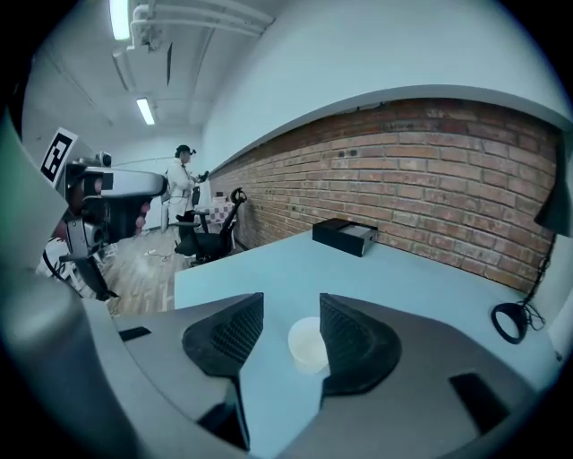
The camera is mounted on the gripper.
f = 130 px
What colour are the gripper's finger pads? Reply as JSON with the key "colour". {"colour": "black"}
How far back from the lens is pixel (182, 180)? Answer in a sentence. The z-distance from the camera to pixel (182, 180) is 152.0 centimeters.
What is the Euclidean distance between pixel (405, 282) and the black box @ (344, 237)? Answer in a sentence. Going straight from pixel (405, 282) to the black box @ (344, 237) covers 27.5 centimeters.
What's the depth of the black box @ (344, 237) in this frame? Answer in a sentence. Relative to the camera, the black box @ (344, 237) sits at a depth of 52.2 centimeters.
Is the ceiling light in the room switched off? No, it's on.
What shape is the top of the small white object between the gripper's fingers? Its top looks round.
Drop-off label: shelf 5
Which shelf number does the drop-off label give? Shelf 5
